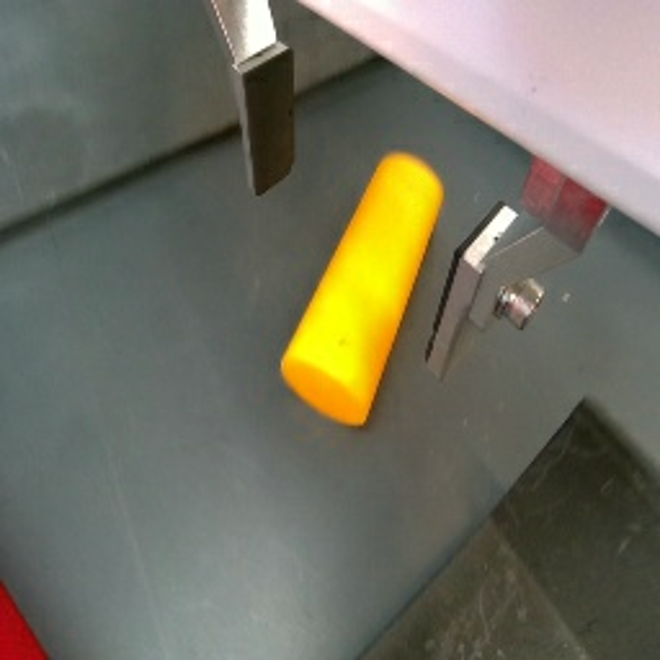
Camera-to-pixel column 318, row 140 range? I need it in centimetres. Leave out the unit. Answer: 23.9
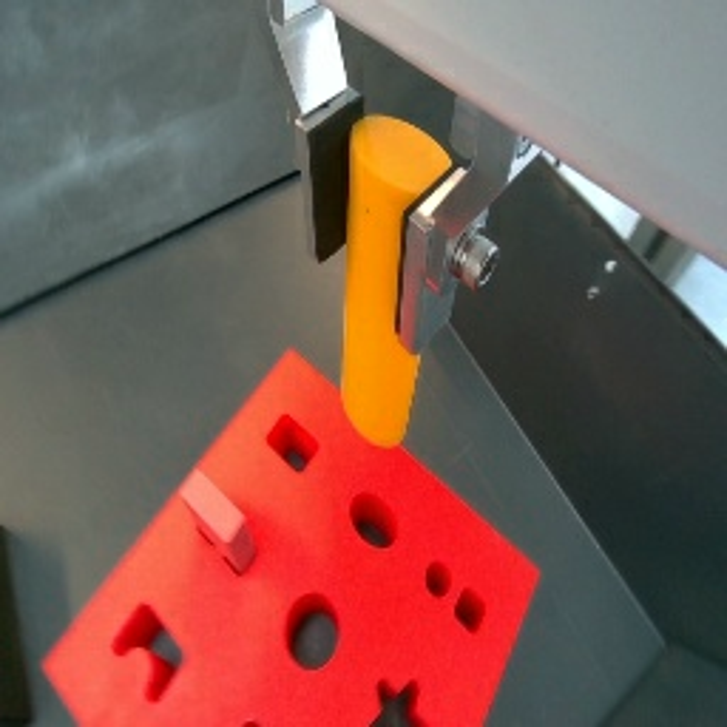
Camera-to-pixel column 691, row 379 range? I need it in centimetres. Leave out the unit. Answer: 28.6
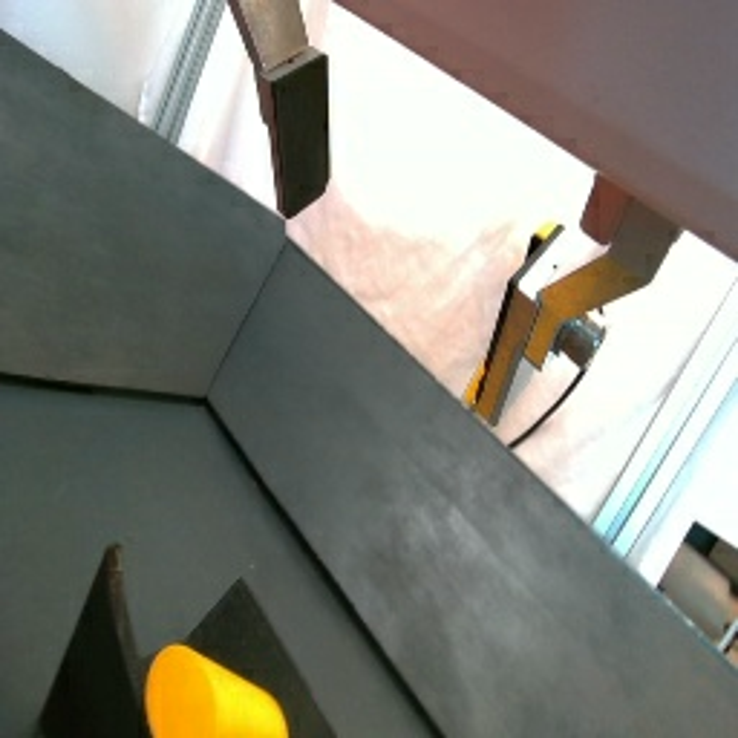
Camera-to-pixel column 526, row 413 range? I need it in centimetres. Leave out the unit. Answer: 55.5
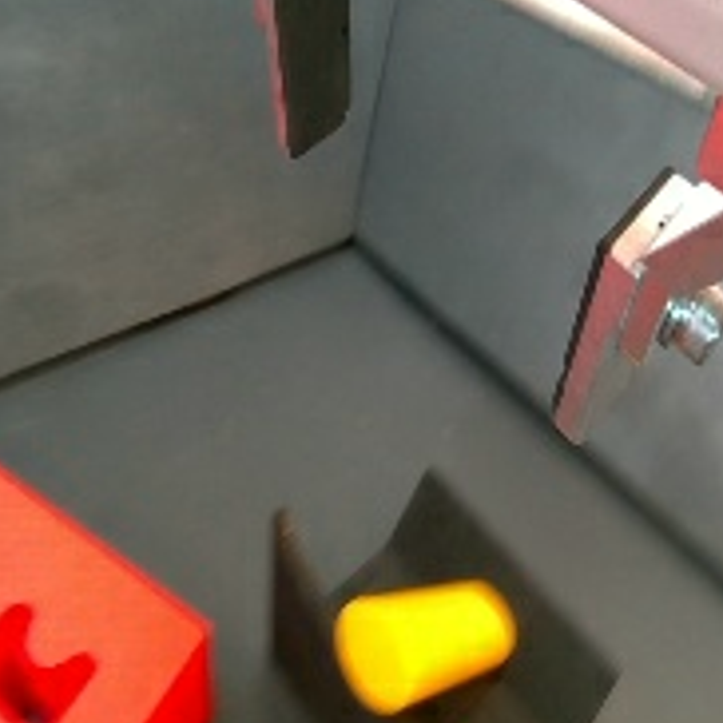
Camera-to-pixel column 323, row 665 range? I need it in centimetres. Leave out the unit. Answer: 25.2
